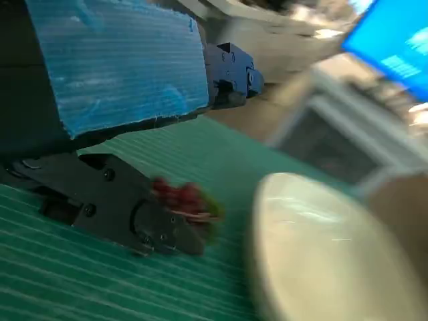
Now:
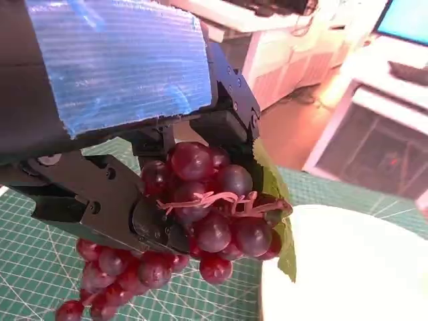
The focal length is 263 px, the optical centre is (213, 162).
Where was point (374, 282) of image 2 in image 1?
[323, 244]
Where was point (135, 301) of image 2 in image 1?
hidden
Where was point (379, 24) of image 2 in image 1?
[345, 41]
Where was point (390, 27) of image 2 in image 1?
[352, 46]
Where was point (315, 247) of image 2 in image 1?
[284, 212]
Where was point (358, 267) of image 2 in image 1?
[313, 232]
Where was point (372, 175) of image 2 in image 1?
hidden
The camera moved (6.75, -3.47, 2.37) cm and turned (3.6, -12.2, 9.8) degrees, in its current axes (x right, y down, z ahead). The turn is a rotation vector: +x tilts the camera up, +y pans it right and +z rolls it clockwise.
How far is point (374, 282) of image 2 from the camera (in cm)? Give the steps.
In image 1: (323, 244)
Lens distortion: small
With the camera's turn undone = (323, 244) rotated by (-3.6, 12.2, -9.8) degrees = (416, 246)
Disparity in x = 416 − 374 = 42 px
Pixels from centre = 416 − 213 = 203 px
Depth = (focal length × move right − pixels from centre × move ahead) / disparity = (263 × 6.75 − 203 × 2.37) / 42 = (1775.25 − 481.11) / 42 = 1294.14 / 42 = 30.8 cm
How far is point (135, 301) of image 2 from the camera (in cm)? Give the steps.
In image 1: hidden, so can't triangulate
Depth ≈ 23.9 cm
